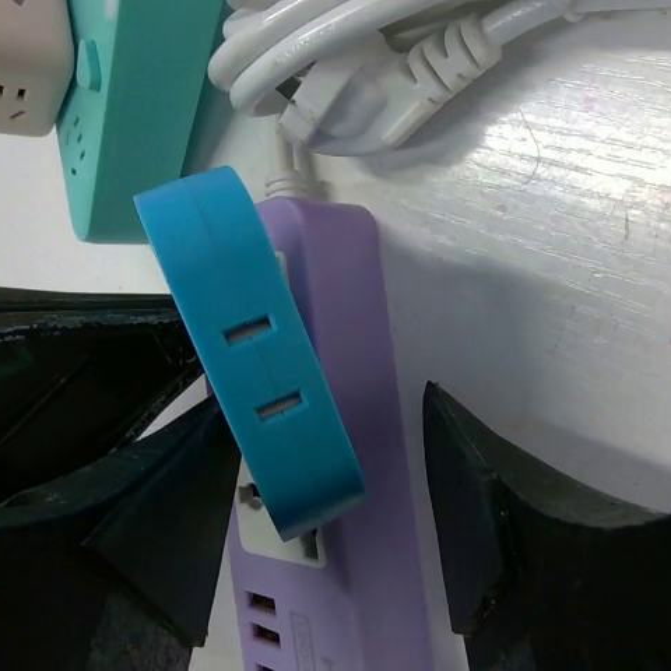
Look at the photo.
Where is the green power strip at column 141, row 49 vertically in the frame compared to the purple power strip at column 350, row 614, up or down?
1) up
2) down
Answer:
1
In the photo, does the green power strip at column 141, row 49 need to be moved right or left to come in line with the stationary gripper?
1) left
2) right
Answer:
2
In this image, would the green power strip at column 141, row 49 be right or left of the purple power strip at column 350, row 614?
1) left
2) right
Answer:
1
